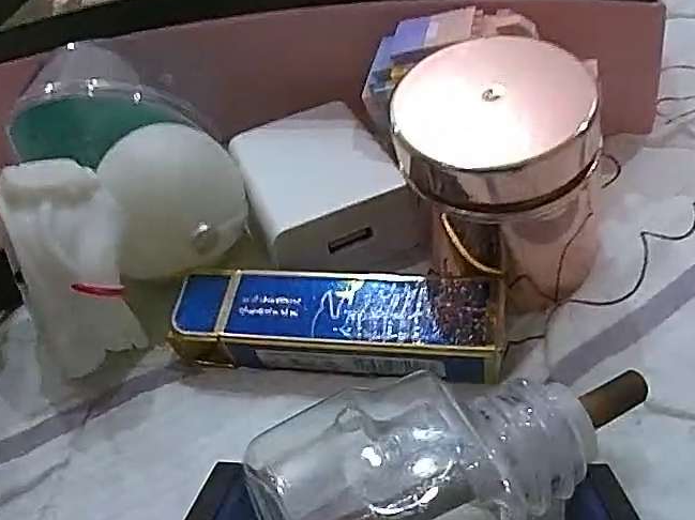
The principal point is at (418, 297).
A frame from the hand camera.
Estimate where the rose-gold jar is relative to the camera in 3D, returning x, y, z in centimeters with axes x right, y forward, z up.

[1.7, 12.7, 3.8]

